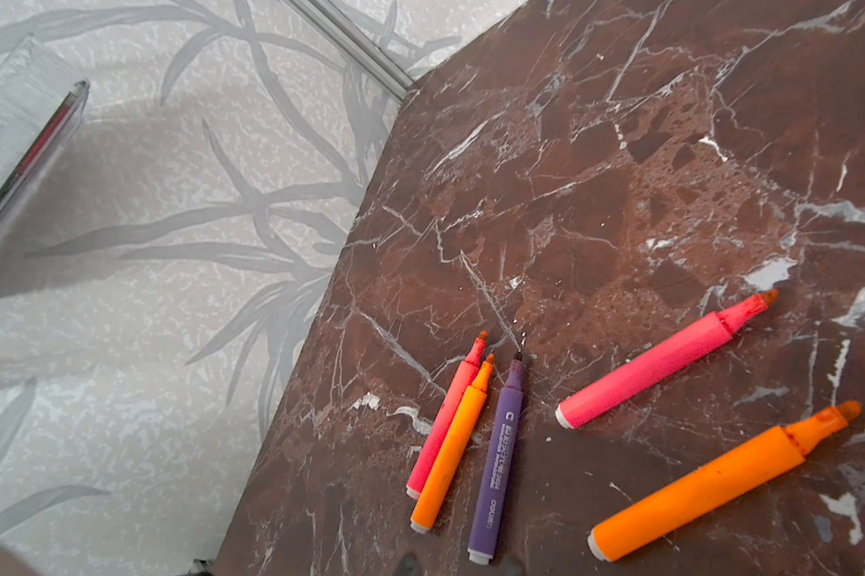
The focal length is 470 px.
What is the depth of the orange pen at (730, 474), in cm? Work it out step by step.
Physical size ≈ 12.2 cm
Opposite edges: (590, 547), (861, 407)
Size in the image = √((861 - 590)² + (547 - 407)²) = 305 px
Depth = focal length · physical size / size in the image = 470 · 12.2 / 305 = 18.8 cm
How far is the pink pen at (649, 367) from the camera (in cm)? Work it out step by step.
Physical size ≈ 12.2 cm
Opposite edges: (557, 421), (777, 293)
Size in the image = √((777 - 557)² + (421 - 293)²) = 255 px
Depth = focal length · physical size / size in the image = 470 · 12.2 / 255 = 22.5 cm
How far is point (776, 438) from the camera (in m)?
0.188
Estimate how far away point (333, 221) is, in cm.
73.7
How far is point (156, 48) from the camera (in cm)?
59.6
